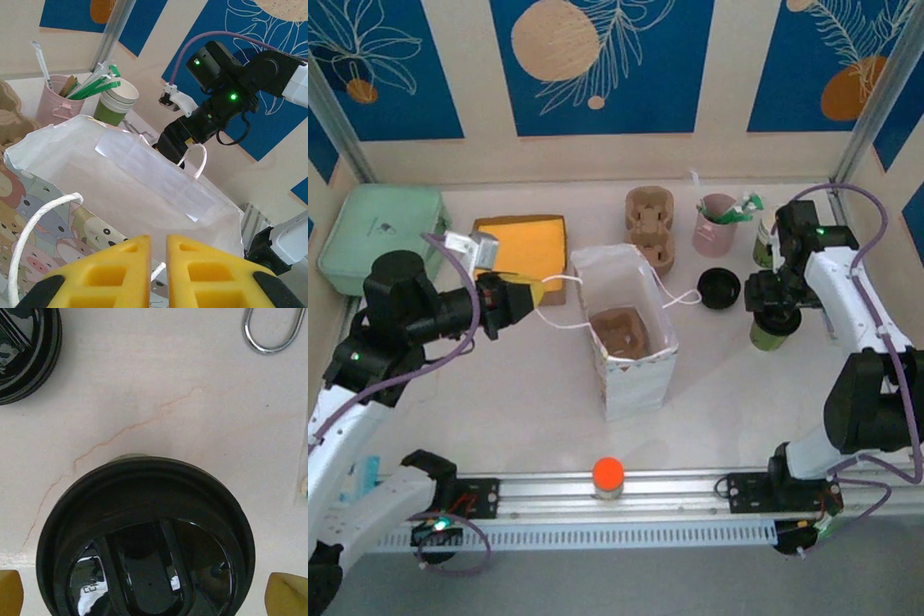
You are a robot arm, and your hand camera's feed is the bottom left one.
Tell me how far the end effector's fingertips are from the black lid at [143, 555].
That's about 0.9 cm.
